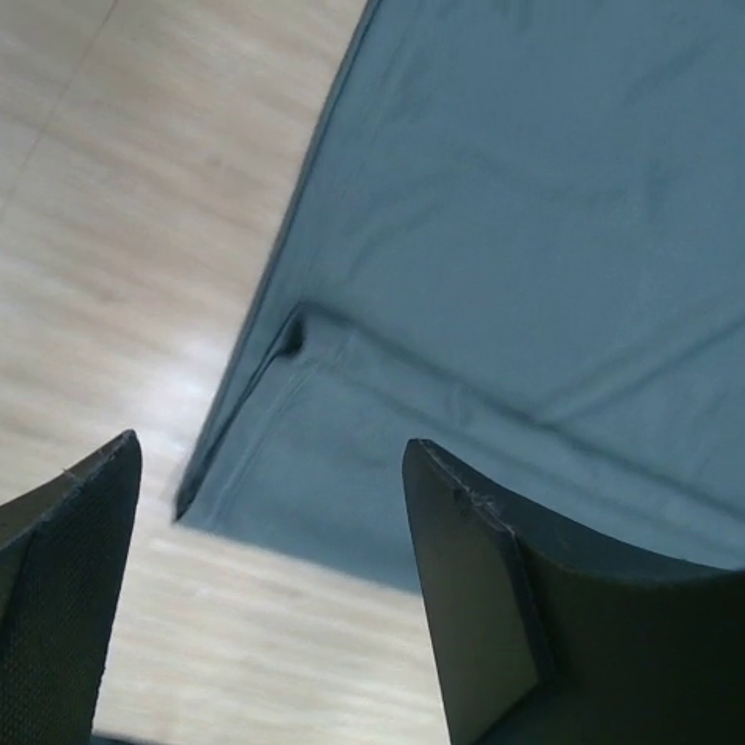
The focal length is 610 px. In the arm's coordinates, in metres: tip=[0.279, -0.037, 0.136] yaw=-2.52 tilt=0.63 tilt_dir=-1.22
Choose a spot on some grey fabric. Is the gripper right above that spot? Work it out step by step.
Grey fabric: at (539, 210)
Going straight down, the gripper lands at: (226, 341)
Offset right in the picture ~ 0.142 m
Offset up in the picture ~ 0.056 m
Picture right, in the arm's axes = (cos(yaw), sin(yaw)) = (cos(-2.52), sin(-2.52)) = (-0.813, -0.582)
Picture up, in the arm's axes = (-sin(yaw), cos(yaw)) = (0.582, -0.813)
Move = offset right * picture right + offset up * picture up = 0.142 * (-0.813, -0.582) + 0.056 * (0.582, -0.813) = (-0.083, -0.128) m
Target = tip + move = (0.279, -0.037) + (-0.083, -0.128) = (0.196, -0.165) m
Length of the move = sqrt((-0.083)**2 + (-0.128)**2) = 0.153 m
Lined up (within 0.02 m)? 0.153 >= 0.02, so no
